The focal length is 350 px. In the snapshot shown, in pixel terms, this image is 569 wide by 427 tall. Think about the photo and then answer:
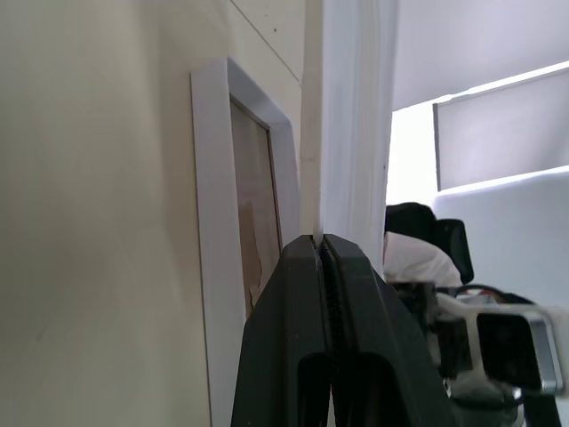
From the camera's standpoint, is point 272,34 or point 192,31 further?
point 272,34

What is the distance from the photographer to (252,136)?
0.915 ft

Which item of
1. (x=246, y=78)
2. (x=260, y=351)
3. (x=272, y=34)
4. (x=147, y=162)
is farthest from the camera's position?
(x=272, y=34)

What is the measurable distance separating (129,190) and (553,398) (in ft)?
0.888

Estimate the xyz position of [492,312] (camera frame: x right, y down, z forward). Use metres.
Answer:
(0.137, 0.066, 0.232)

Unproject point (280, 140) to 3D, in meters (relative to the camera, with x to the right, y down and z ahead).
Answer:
(-0.006, -0.066, 0.309)

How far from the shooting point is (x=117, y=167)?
5.68 inches

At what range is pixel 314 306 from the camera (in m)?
0.065

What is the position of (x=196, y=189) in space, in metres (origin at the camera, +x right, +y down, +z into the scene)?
(-0.051, -0.014, 0.195)

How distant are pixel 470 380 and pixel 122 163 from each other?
253 mm

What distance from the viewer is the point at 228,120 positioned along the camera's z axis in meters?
0.204

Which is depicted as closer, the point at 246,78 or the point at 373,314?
the point at 373,314

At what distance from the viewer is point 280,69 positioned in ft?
1.200

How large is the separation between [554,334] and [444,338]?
71 mm

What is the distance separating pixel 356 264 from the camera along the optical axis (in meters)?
0.075

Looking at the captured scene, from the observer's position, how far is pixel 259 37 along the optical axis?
0.323 meters

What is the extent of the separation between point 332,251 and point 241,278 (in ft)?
0.354

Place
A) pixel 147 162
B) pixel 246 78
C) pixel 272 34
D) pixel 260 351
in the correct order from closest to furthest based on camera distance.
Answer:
pixel 260 351
pixel 147 162
pixel 246 78
pixel 272 34

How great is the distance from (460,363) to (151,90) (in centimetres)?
26.2

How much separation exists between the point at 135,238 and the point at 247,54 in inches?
8.29

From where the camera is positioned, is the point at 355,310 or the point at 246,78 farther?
the point at 246,78

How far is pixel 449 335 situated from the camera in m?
0.253

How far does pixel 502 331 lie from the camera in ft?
0.726
